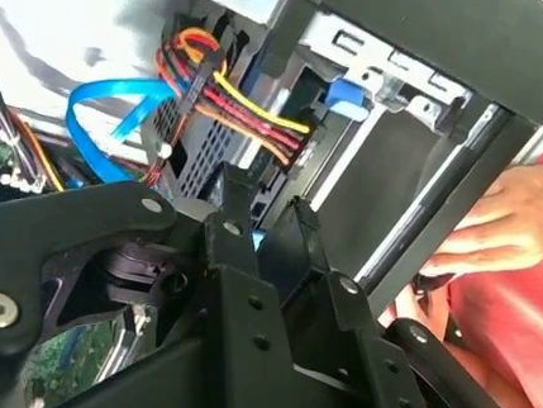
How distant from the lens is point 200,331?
8.8 cm

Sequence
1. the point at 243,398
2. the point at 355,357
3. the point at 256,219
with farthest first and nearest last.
1. the point at 256,219
2. the point at 355,357
3. the point at 243,398

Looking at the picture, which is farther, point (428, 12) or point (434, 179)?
point (434, 179)

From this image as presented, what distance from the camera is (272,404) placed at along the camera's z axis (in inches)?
2.70

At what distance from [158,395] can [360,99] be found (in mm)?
158

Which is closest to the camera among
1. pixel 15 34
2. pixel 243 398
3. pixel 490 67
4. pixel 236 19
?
pixel 243 398

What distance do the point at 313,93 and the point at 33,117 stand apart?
0.199 metres

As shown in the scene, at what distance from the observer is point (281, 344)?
8.3 centimetres

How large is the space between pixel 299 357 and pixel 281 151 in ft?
0.342

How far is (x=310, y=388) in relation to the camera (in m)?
0.086

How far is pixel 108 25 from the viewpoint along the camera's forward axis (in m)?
0.301

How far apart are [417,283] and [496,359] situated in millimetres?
333

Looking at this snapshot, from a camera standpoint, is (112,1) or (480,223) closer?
(112,1)

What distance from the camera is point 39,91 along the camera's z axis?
0.308m

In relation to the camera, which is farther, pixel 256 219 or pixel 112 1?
pixel 112 1

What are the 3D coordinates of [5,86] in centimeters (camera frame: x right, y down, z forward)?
(-16.3, -7.2, 29.8)

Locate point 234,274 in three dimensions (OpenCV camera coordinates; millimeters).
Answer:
(-7, 13, 95)

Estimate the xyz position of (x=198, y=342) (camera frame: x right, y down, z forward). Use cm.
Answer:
(-1.2, 2.3, 8.3)

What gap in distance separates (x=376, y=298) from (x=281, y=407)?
194mm

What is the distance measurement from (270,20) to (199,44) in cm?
4.7

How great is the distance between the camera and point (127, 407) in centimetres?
6.5

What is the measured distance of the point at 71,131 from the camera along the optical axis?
0.176 meters

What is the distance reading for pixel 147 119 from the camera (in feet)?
1.063
